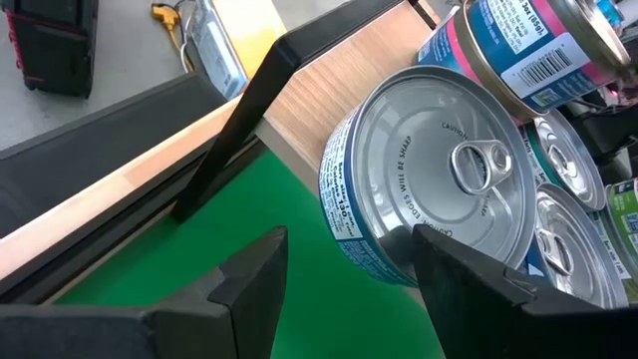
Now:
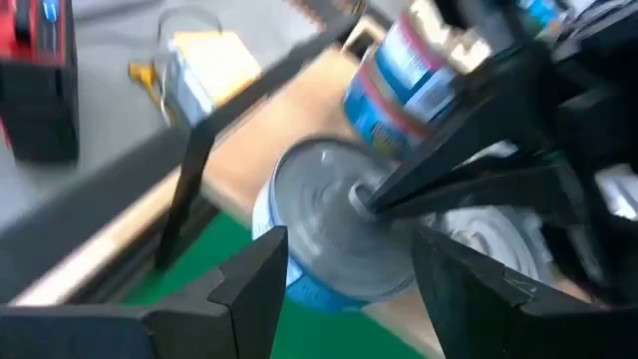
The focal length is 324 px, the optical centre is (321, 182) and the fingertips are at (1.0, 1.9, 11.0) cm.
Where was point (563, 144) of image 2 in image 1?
out of view
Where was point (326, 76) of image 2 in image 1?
[397, 31]
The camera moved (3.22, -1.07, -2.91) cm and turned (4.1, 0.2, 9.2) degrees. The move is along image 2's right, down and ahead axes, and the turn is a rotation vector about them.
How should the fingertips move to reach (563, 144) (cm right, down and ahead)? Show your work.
In image 1: out of view, so can't triangulate
Depth by eye: about 12.8 cm
Right of the camera = (x - centre x) * depth / focal length = (563 - 321) * 12.8 / 324 = 9.6 cm
Down from the camera = (y - centre y) * depth / focal length = (144 - 182) * 12.8 / 324 = -1.5 cm
From the fingertips = (right, down, depth) - fingertips = (9.6, -1.5, 12.8) - (1.0, 1.9, 11.0) = (8.6, -3.4, 1.8) cm
Between the fingers? no
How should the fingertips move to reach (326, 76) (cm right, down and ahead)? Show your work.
In image 1: (397, 31)
Lens distortion: small
Without the rotation = (397, 31) rotated by (-4.1, -0.2, -9.2) degrees = (371, 49)
Parallax in x = 371 - 326 = 45 px
Pixels from centre = 371 - 321 = 50 px
Depth = (focal length * move right - pixels from centre * move ahead) / parallax = (324 * 3.22 - 50 * (-2.91)) / 45 = (1043.28 - (-145.5)) / 45 = 1188.78 / 45 = 26.4 cm
Right of the camera = (x - centre x) * depth / focal length = (326 - 321) * 26.4 / 324 = 0.4 cm
Down from the camera = (y - centre y) * depth / focal length = (76 - 182) * 26.4 / 324 = -8.6 cm
From the fingertips = (right, down, depth) - fingertips = (0.4, -8.6, 26.4) - (1.0, 1.9, 11.0) = (-0.6, -10.5, 15.4) cm
Between the fingers? no
